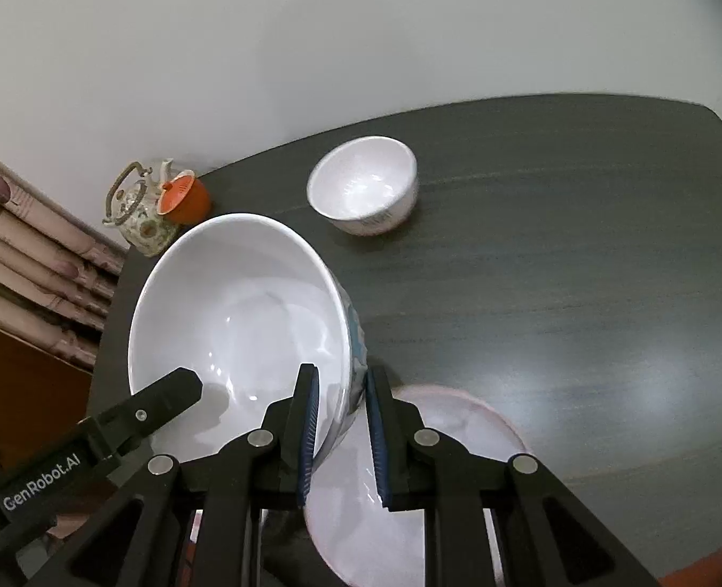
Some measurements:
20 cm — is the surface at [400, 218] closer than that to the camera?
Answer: no
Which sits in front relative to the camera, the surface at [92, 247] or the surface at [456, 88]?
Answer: surface at [456, 88]
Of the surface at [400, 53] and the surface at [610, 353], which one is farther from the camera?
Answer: surface at [400, 53]
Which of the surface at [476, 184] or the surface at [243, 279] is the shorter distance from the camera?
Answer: surface at [243, 279]
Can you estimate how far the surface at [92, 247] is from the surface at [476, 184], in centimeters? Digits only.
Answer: 103.5
